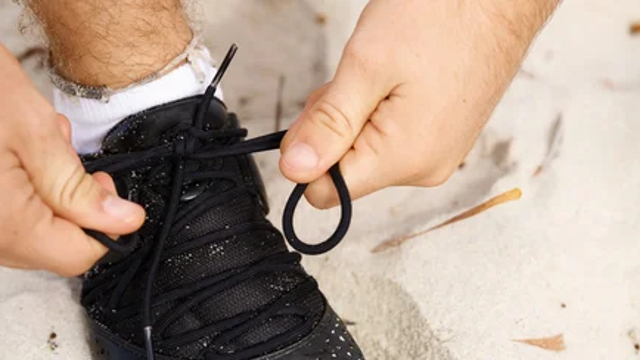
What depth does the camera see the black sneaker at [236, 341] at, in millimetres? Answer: 444 millimetres
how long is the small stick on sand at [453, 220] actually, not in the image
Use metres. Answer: 0.072 metres
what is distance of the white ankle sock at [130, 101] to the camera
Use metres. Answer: 0.464 metres
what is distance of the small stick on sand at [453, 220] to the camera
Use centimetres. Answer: 52.3 centimetres
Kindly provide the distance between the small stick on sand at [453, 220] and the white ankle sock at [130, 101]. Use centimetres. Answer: 15.6 centimetres
